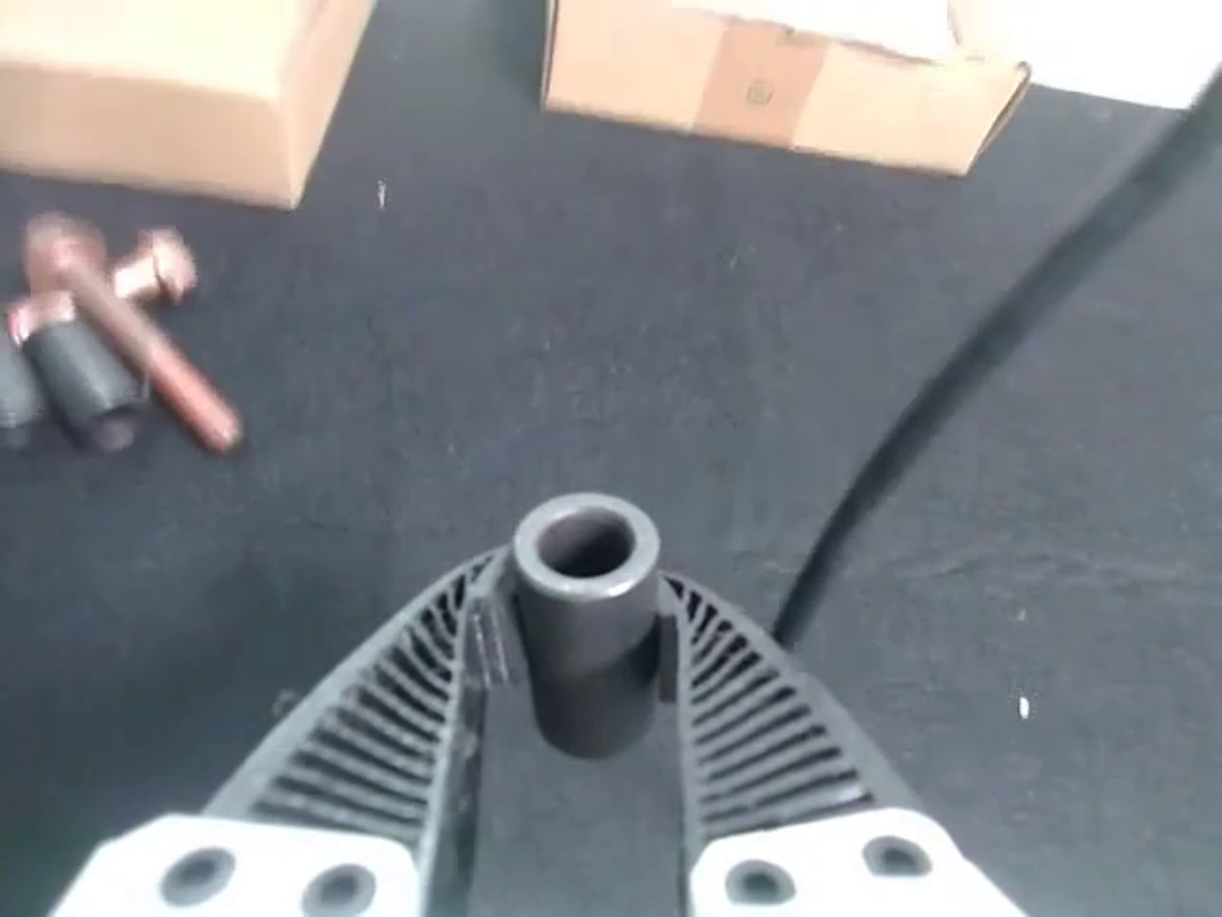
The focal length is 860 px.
> From the camera, how far is the sleeve?
11.4 centimetres
> What's the grasp width for the sleeve?
1.9 centimetres
